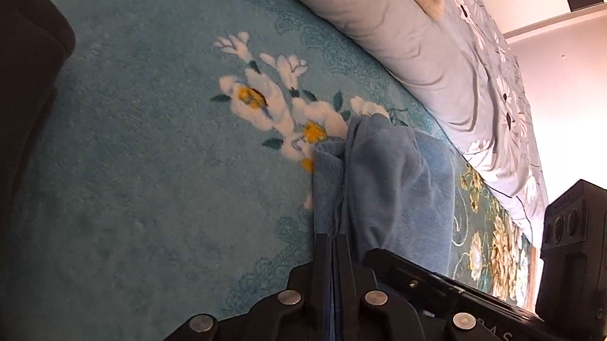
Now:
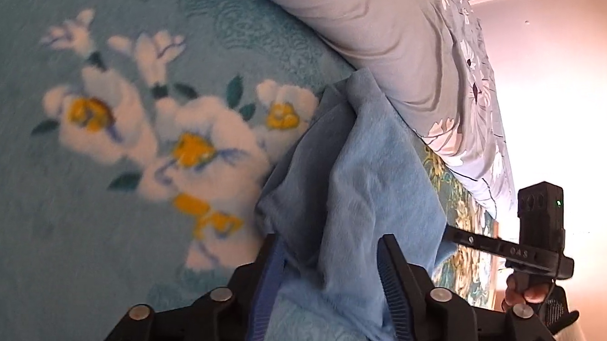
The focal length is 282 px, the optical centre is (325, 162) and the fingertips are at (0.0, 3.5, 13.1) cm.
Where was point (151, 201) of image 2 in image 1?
[288, 159]
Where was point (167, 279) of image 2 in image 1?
[292, 212]
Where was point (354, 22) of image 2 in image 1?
[411, 60]
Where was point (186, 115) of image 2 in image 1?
[310, 110]
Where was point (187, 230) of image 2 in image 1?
[308, 182]
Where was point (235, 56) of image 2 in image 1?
[337, 78]
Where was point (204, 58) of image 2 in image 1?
[319, 77]
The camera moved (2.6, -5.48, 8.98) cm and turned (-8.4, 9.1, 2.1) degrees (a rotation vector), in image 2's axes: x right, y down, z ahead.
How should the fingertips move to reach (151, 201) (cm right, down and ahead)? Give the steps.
Same point in image 1: (288, 159)
Lens distortion: too large to triangulate
Depth by eye ≈ 12.8 cm
Right of the camera ≈ -9.2 cm
Down from the camera ≈ 2.1 cm
Offset = (right, down, depth) − fingertips = (-9.2, 2.1, 12.8) − (0.0, 3.5, 13.1) = (-9.2, -1.4, -0.3) cm
Between the fingers? no
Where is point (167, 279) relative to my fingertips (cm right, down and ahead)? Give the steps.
Same point in image 1: (292, 212)
Lens distortion: too large to triangulate
Depth by eye ≈ 12.7 cm
Right of the camera ≈ -8.6 cm
Down from the camera ≈ 6.4 cm
Offset = (right, down, depth) − fingertips = (-8.6, 6.4, 12.7) − (0.0, 3.5, 13.1) = (-8.6, 2.9, -0.4) cm
Between the fingers? no
